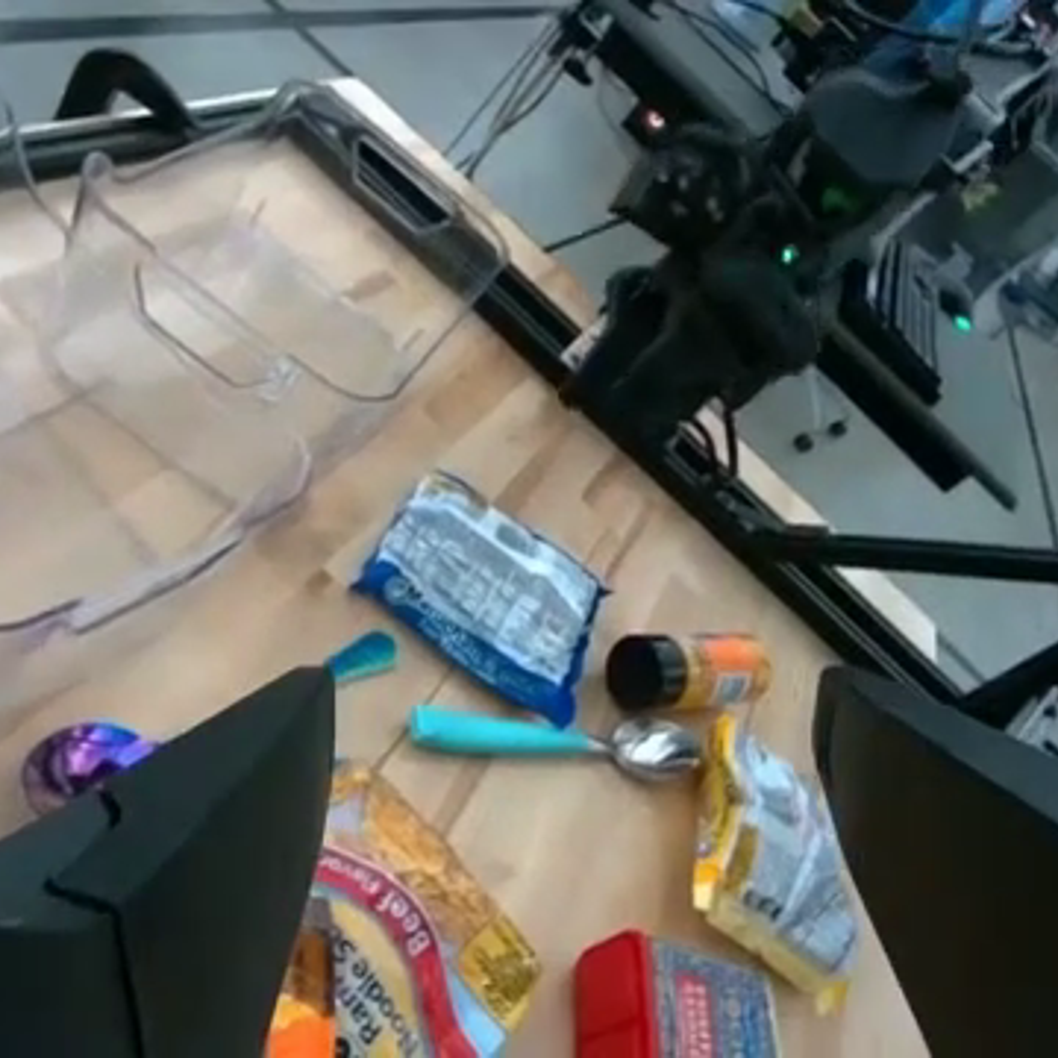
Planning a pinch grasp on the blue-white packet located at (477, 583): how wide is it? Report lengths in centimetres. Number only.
12.8
